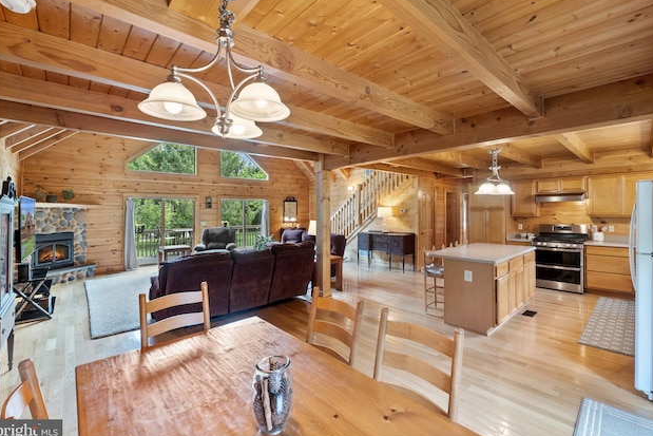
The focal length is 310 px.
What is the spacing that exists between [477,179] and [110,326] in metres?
7.31

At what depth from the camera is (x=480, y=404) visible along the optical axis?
2.36 meters

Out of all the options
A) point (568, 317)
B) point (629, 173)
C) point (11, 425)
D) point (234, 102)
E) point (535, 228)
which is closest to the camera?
point (11, 425)

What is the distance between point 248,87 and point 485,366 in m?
3.15

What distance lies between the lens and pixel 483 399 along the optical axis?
7.94 ft

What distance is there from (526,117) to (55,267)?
862 centimetres

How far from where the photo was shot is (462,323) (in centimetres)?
391

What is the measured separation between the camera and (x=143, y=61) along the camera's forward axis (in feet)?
7.23

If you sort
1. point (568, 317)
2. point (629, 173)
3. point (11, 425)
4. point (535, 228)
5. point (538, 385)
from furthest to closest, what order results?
point (535, 228), point (629, 173), point (568, 317), point (538, 385), point (11, 425)

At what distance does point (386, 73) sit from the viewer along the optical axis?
236cm

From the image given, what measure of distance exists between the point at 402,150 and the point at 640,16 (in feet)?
8.50

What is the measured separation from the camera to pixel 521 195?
6374 mm

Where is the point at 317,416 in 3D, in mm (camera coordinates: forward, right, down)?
(1098, -34, 712)

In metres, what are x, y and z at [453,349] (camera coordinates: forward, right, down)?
(1.26, 0.52, 0.54)

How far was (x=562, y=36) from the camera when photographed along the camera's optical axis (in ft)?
6.02

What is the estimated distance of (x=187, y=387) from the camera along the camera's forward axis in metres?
1.28

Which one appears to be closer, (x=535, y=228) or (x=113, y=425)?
(x=113, y=425)

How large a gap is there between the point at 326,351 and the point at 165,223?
785 centimetres

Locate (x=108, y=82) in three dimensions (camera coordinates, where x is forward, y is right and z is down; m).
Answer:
(2.16, -1.54, -0.95)

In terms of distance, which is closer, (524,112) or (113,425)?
(113,425)

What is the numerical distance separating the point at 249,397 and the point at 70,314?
4.72 metres

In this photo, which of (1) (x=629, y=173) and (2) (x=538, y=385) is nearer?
(2) (x=538, y=385)

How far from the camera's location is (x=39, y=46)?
6.05 ft
